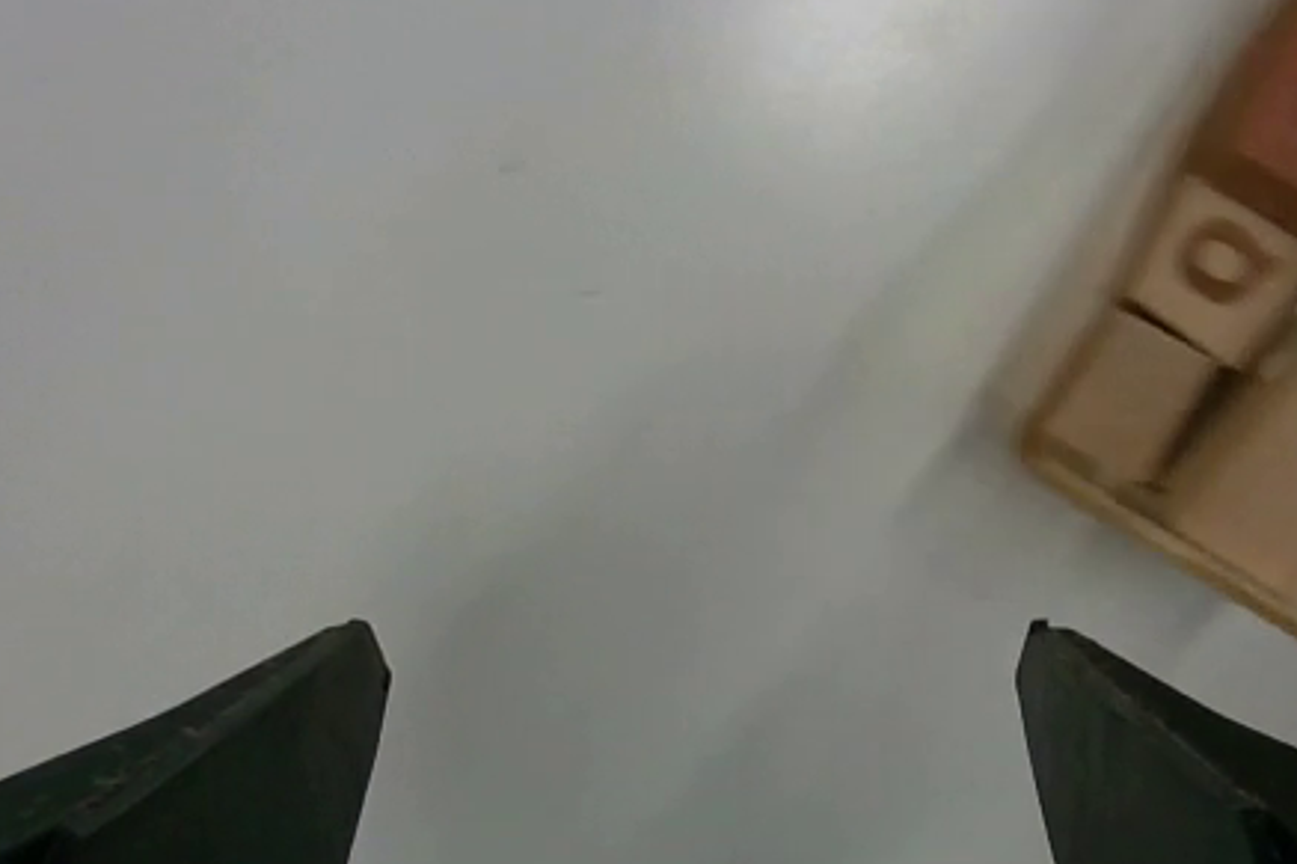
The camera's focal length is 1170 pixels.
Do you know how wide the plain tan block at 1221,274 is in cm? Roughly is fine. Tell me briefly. Close to 3 cm.
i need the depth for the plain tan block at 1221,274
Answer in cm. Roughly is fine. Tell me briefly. Maybe 23 cm.
